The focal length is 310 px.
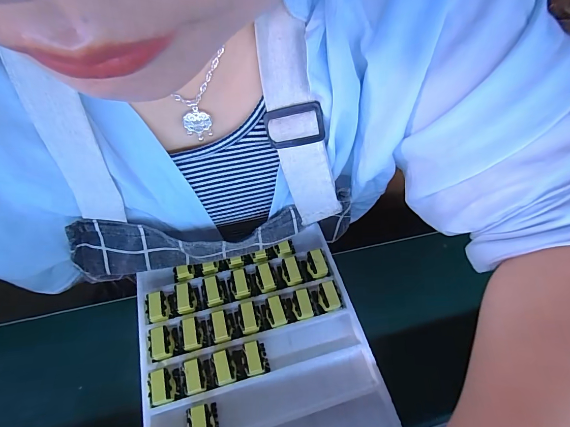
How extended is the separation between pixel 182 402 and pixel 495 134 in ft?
0.898

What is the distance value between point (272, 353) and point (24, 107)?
244 millimetres

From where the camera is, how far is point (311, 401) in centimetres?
25.4

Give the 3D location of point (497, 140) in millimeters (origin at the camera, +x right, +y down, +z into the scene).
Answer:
(108, -38, 166)

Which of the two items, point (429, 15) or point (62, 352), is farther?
point (62, 352)

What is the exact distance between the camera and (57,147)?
180mm

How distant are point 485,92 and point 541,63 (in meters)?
0.028

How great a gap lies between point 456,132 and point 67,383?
1.107 feet

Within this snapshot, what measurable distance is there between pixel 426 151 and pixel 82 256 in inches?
10.50

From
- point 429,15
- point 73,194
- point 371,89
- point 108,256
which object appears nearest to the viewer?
point 429,15

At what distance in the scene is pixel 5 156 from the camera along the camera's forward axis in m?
0.173

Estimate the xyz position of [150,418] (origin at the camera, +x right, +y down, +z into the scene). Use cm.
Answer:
(-10.1, 15.3, 23.4)

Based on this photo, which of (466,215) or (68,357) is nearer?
(466,215)

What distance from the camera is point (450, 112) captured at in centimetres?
17.3

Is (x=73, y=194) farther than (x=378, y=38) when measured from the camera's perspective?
Yes

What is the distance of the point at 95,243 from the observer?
9.30 inches

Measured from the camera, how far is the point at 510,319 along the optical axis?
158 millimetres

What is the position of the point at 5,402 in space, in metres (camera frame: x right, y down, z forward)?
(-0.223, 0.151, 0.243)

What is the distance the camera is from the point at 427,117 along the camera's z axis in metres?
0.181

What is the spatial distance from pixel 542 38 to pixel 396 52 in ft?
0.226

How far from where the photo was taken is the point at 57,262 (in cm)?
24.3

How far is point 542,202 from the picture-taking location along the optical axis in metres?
0.170

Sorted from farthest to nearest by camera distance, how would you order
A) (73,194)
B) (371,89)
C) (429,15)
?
(73,194) → (371,89) → (429,15)
